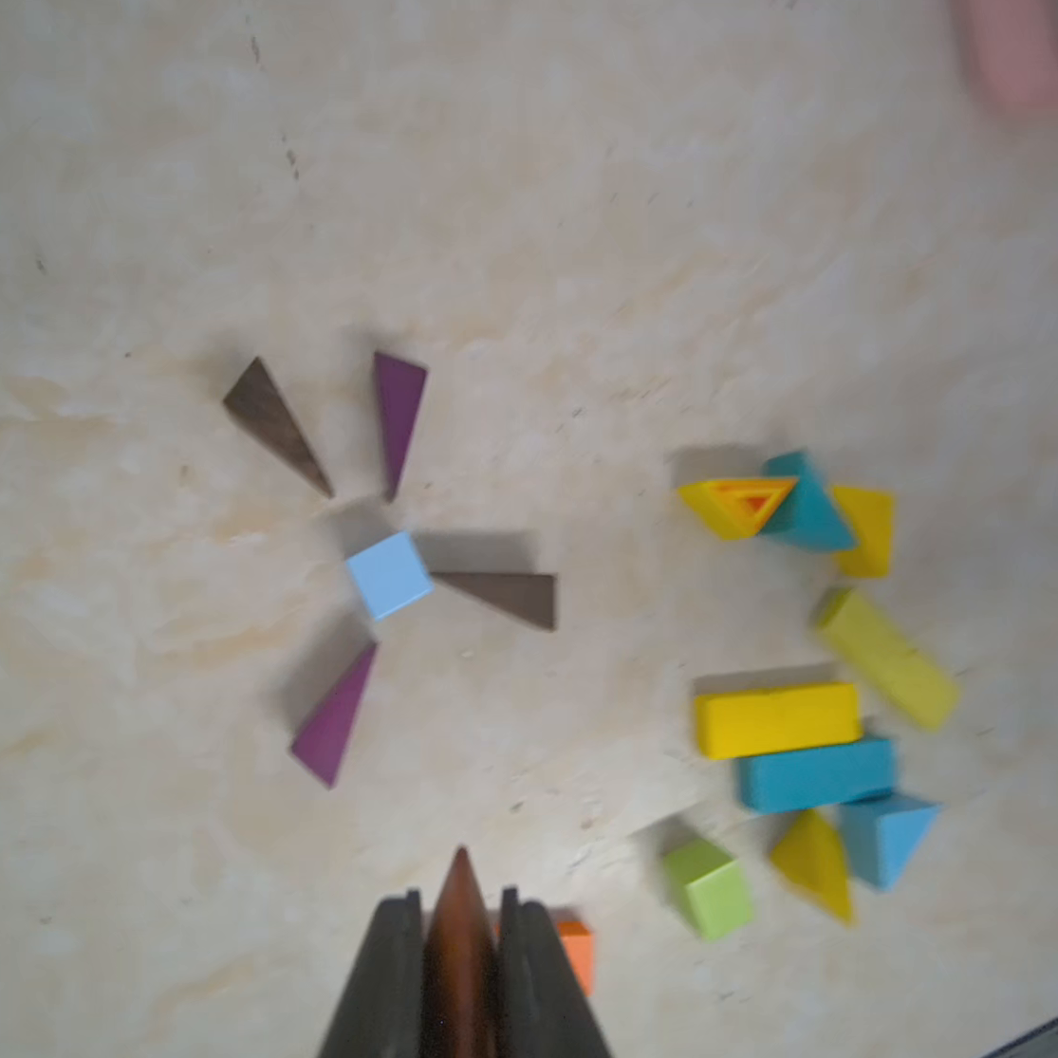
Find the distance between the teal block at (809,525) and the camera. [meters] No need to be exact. Approximately 0.33 m.
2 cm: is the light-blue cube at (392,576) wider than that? yep
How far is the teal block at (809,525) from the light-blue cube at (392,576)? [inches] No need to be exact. 9 in or so.
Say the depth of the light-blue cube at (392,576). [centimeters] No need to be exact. I'd say 29 cm.
